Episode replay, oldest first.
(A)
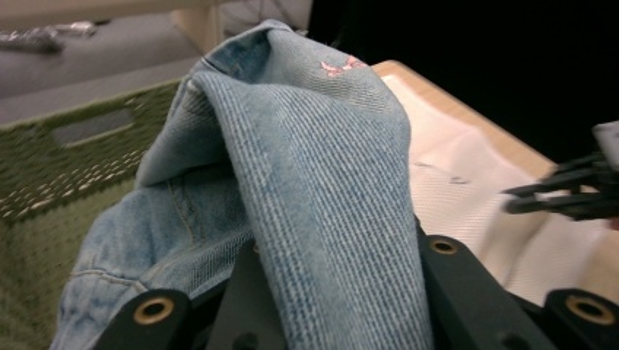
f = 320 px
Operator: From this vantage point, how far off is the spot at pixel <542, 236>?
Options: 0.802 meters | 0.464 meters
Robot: 0.464 meters
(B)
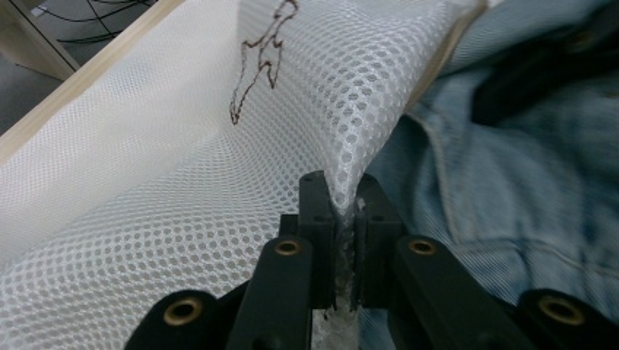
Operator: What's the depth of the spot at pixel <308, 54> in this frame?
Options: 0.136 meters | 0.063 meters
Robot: 0.136 meters
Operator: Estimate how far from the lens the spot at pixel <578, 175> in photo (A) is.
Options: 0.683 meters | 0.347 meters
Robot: 0.347 meters
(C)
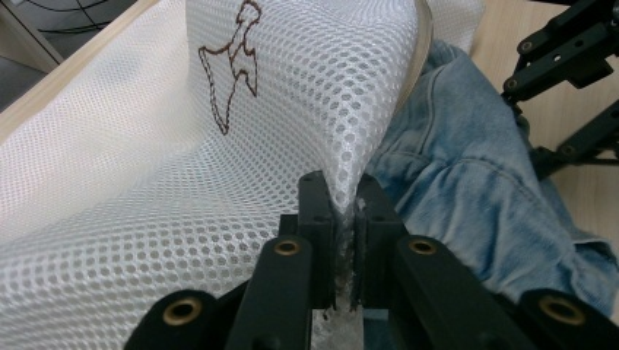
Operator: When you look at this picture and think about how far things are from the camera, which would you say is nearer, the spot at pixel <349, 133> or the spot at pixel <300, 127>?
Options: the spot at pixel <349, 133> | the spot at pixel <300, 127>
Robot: the spot at pixel <349, 133>
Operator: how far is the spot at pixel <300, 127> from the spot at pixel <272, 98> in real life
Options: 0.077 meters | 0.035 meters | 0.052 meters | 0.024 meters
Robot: 0.035 meters
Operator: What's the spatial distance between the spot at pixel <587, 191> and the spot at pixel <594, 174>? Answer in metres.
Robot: 0.018 meters
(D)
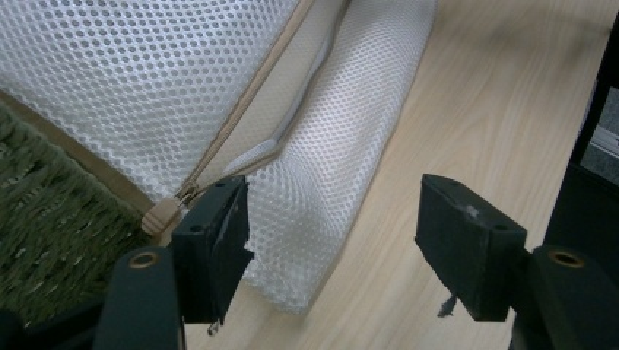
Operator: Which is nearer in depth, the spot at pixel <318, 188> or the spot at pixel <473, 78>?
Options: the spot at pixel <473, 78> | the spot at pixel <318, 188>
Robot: the spot at pixel <318, 188>
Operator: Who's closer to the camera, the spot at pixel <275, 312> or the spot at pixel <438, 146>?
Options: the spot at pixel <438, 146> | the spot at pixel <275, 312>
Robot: the spot at pixel <275, 312>
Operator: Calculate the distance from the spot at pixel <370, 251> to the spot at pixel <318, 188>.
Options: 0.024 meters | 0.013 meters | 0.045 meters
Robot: 0.045 meters
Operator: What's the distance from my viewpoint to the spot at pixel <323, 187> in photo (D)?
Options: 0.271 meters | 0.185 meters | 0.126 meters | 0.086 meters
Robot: 0.185 meters
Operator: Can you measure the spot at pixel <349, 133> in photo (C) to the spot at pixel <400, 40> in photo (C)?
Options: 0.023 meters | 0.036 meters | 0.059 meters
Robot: 0.059 meters
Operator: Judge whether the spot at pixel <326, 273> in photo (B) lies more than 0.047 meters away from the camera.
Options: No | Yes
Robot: Yes
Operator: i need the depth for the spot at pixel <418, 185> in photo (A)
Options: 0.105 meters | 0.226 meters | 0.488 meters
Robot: 0.488 meters
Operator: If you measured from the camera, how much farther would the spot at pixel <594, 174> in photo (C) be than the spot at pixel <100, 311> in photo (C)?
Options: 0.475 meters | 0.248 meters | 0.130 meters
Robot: 0.130 meters
